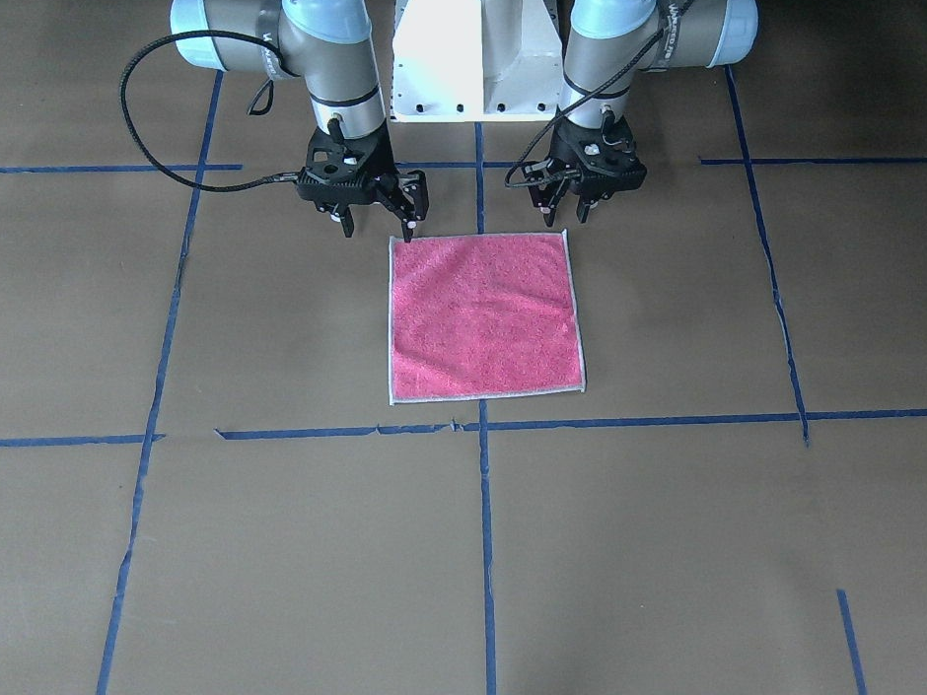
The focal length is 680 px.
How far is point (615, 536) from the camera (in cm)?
78.6
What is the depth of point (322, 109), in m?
0.72
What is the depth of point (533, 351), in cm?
87.4
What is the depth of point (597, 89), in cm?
71.0
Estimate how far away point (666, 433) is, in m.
0.84
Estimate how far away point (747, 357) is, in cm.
88.6
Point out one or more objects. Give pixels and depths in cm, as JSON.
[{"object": "pink towel with grey edge", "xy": [473, 315], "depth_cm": 88.8}]
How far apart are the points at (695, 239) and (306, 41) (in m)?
0.56
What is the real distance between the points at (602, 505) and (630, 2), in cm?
53.4
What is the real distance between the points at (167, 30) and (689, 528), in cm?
108.4
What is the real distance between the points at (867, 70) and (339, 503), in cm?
105.1
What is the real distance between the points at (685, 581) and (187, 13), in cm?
78.8
